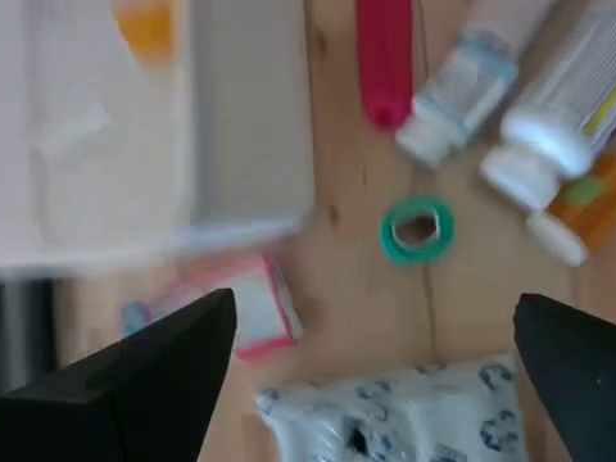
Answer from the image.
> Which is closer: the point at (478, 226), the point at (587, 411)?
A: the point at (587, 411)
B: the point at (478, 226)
A: the point at (587, 411)
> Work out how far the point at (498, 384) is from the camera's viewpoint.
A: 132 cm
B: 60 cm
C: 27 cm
C: 27 cm
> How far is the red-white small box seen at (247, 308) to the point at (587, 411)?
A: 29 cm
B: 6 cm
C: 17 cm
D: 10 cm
A: 29 cm
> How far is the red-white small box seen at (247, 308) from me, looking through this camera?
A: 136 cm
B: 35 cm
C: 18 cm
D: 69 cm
B: 35 cm
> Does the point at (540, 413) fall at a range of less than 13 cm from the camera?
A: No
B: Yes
A: No
